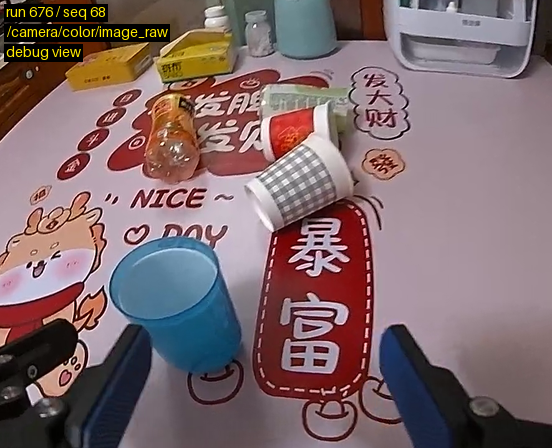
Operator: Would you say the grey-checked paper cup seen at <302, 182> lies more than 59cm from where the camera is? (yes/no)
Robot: no
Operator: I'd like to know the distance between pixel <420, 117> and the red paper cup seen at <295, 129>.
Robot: 20.0cm
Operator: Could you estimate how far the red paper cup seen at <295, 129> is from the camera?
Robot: 39.4cm
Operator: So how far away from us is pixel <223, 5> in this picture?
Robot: 71.1cm
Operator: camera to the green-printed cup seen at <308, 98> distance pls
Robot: 43.5cm
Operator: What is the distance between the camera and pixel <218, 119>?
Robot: 53.4cm
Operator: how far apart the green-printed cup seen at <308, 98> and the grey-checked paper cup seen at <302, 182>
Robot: 15.1cm
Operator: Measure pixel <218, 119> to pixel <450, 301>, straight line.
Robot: 39.7cm
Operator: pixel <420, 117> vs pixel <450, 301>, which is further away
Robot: pixel <420, 117>
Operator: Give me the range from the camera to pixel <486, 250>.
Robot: 32.2cm
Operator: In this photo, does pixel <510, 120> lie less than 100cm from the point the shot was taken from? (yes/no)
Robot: yes
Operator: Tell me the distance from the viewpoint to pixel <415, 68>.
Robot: 57.4cm
